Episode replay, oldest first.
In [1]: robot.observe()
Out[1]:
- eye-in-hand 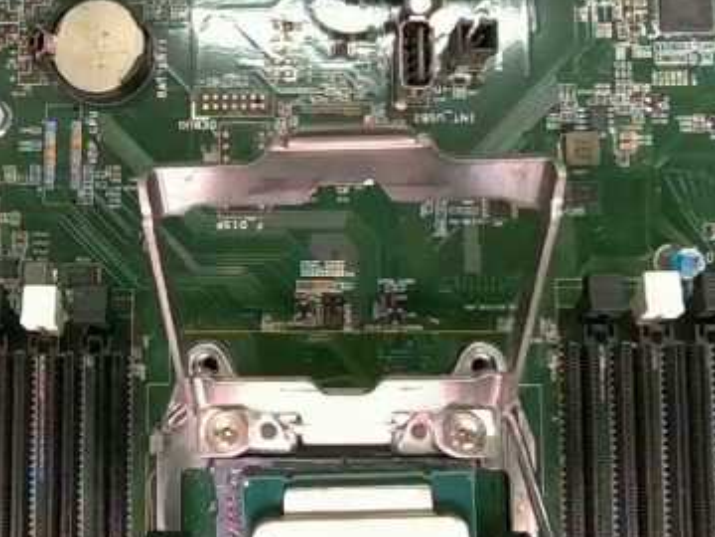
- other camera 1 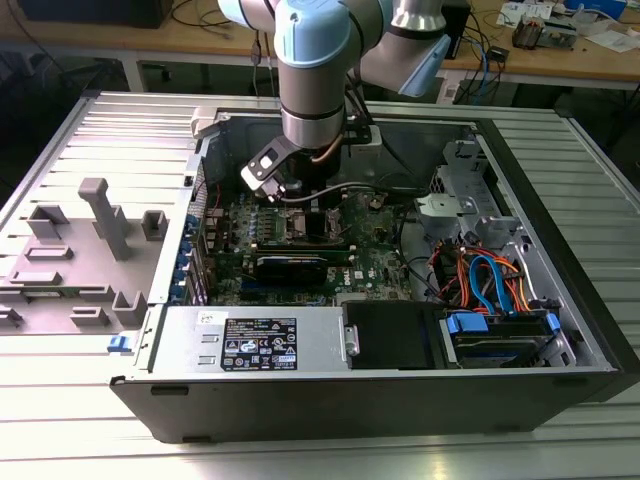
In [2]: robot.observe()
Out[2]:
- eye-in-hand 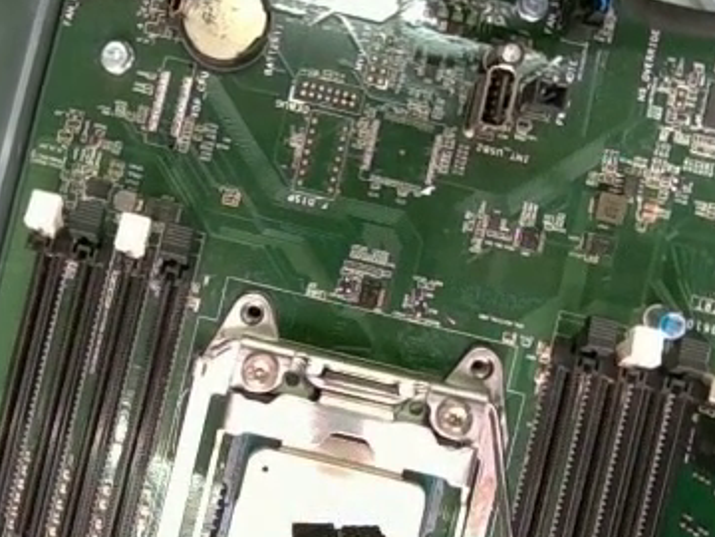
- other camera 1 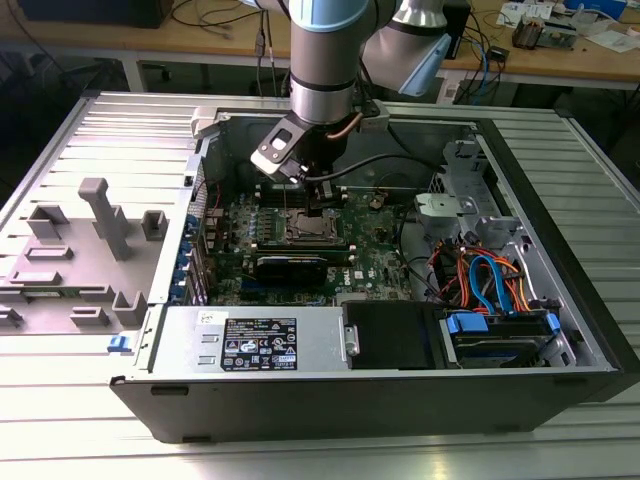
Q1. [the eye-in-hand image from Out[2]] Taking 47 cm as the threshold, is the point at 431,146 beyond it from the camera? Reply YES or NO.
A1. NO

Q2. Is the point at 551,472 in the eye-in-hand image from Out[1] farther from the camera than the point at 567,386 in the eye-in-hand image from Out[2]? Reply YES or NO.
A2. NO

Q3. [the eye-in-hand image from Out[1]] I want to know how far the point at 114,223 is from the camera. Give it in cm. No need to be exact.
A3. 16 cm

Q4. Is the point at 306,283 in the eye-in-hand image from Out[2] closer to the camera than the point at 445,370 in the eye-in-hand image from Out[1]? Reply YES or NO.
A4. NO

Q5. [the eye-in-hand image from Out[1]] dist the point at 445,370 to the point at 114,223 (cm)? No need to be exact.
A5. 7 cm

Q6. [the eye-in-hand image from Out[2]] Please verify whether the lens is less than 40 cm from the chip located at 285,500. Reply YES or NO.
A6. YES

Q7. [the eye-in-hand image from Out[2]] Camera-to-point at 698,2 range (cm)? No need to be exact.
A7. 21 cm

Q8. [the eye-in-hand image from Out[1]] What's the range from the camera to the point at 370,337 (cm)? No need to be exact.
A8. 16 cm

